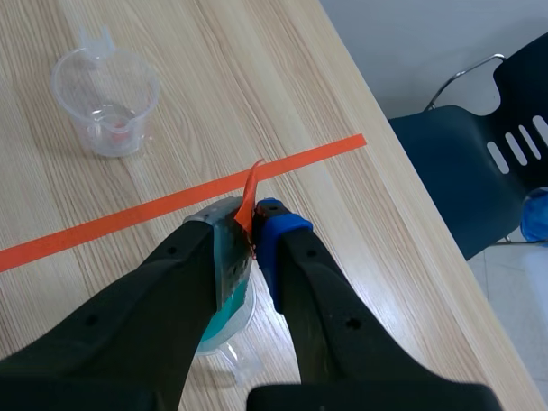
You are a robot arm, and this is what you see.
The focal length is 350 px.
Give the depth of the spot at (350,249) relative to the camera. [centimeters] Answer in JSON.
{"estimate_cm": 47.8}

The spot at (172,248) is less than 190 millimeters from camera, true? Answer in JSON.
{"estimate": true}

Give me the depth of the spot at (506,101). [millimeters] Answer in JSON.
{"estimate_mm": 1022}

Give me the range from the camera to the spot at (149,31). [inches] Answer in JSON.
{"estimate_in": 18.6}

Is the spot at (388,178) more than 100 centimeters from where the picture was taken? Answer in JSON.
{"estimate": false}

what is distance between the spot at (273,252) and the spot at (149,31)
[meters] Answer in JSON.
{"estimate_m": 0.473}

